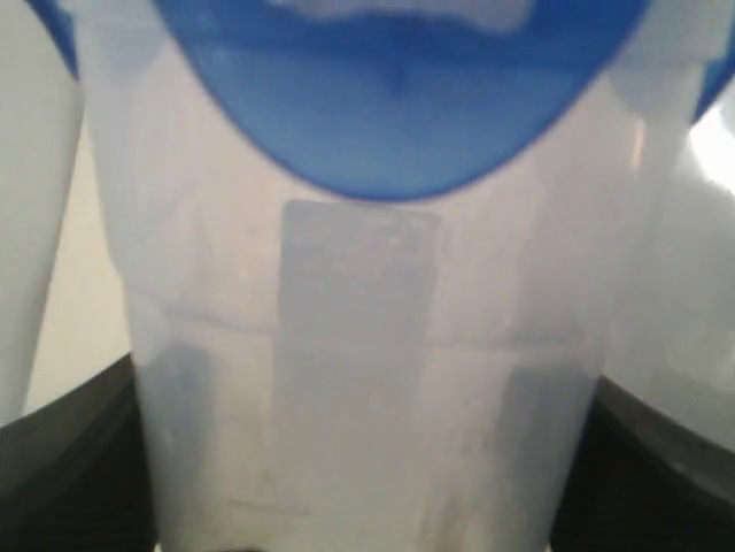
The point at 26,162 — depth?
413 millimetres
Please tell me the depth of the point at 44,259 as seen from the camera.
417 millimetres
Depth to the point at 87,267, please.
391 millimetres
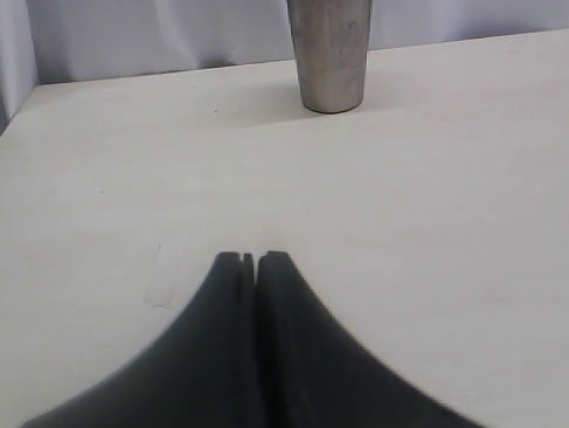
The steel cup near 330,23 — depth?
487 millimetres
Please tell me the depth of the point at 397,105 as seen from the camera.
555 millimetres
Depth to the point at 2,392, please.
328 millimetres
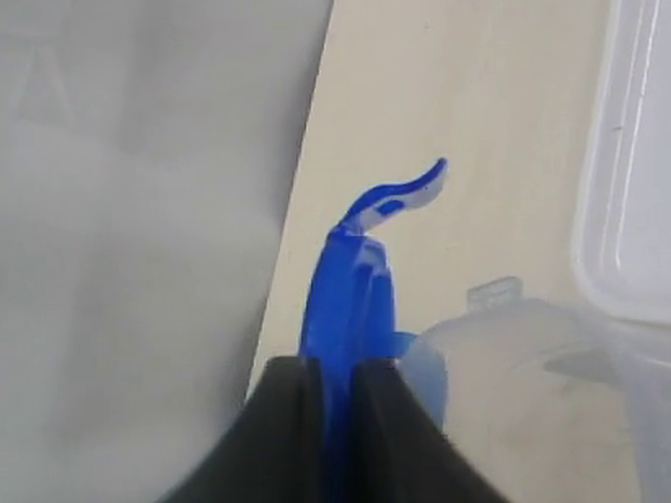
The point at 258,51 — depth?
548 millimetres
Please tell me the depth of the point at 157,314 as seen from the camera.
523 millimetres
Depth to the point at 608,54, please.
374 millimetres
